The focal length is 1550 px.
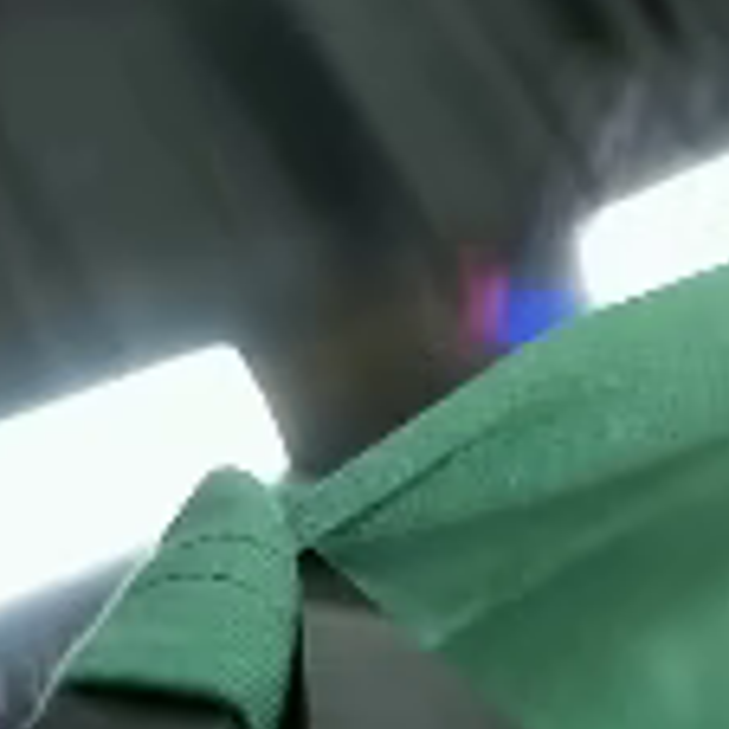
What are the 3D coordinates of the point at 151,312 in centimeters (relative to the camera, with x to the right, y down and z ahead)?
(-8.8, -2.1, 64.0)

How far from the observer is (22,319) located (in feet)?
2.009

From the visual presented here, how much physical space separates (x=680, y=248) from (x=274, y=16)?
236 millimetres

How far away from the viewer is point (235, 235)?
674 millimetres

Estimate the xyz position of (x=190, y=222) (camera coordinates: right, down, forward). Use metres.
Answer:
(-0.075, -0.061, 0.666)

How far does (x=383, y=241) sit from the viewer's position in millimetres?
709

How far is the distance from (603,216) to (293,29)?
179 millimetres

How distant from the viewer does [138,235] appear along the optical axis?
651 mm

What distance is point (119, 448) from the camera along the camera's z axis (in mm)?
612

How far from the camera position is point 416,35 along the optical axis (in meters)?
0.769

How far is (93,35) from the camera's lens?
68.1cm

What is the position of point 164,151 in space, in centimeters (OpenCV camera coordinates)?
(-8.7, -9.3, 67.5)

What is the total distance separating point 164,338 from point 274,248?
0.238ft

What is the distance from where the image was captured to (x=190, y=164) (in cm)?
67.9

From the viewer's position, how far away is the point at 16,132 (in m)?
0.646
